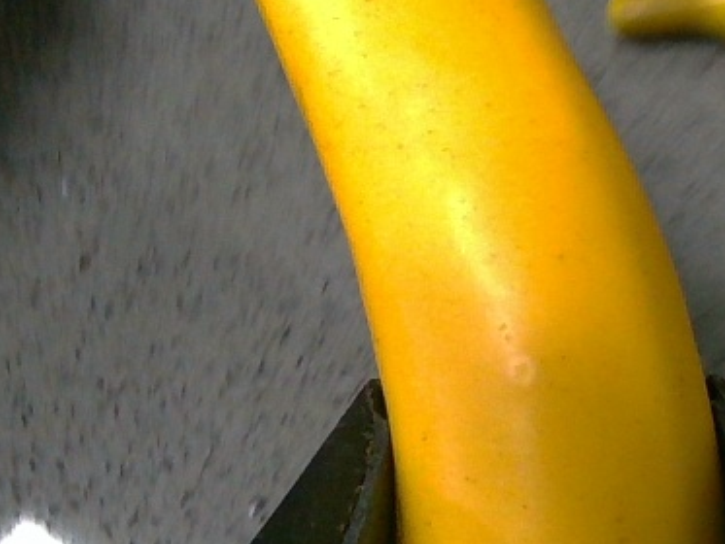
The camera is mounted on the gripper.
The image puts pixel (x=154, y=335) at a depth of 18.2cm.
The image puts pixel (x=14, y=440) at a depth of 17.7cm.
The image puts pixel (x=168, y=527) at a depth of 16.6cm.
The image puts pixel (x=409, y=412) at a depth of 8.1cm.
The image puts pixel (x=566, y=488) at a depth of 7.1cm.
